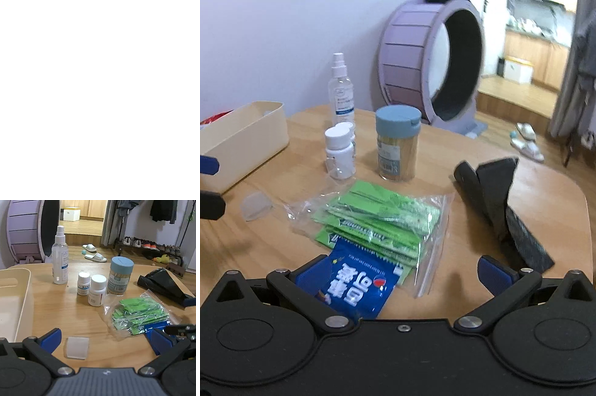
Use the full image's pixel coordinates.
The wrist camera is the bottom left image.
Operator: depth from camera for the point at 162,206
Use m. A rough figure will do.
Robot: The camera is 1.36 metres from the point at 162,206.
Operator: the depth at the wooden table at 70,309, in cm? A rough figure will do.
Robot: Maybe 28 centimetres.
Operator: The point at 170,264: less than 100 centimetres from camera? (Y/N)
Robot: N
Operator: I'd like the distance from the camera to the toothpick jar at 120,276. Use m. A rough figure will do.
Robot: That's 0.30 metres.
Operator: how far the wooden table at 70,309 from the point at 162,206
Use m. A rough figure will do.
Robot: Looks like 1.79 metres.
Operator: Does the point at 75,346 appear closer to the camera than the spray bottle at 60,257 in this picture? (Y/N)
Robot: Y
